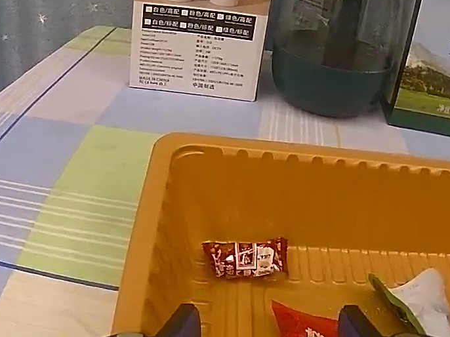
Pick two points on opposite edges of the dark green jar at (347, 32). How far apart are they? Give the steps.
Actual size ≈ 12.2 cm
Opposite edges: (279, 18), (398, 44)
Size in pixels = sqrt((398 - 279)^2 + (44 - 18)^2) = 122 px
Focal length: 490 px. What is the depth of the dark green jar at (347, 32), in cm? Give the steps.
Distance = focal length * actual size / size in pixels = 490 * 12.2 / 122 = 49.0 cm
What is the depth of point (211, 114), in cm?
47.2
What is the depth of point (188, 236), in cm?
30.1
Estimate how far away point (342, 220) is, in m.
0.326
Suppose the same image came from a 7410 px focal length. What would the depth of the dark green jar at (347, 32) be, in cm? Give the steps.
Distance = focal length * actual size / size in pixels = 7410 * 12.2 / 122 = 741.0 cm
